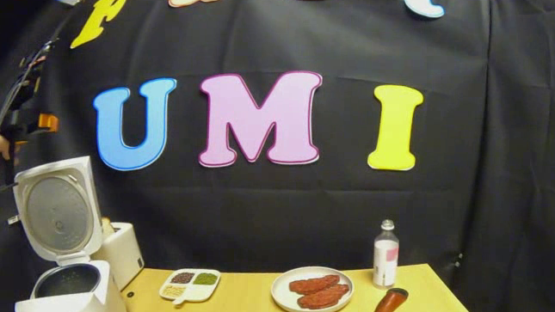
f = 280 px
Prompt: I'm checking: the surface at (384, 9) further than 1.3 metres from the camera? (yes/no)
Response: no

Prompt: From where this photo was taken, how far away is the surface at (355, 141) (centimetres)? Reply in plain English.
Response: The distance from the camera to the surface at (355, 141) is 80.3 centimetres.

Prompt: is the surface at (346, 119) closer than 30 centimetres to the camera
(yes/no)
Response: no

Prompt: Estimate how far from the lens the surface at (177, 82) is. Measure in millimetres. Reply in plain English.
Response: In camera coordinates, the surface at (177, 82) has a depth of 791 millimetres.

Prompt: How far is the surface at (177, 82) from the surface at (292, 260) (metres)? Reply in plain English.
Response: The distance separating the surface at (177, 82) and the surface at (292, 260) is roughly 0.724 metres.

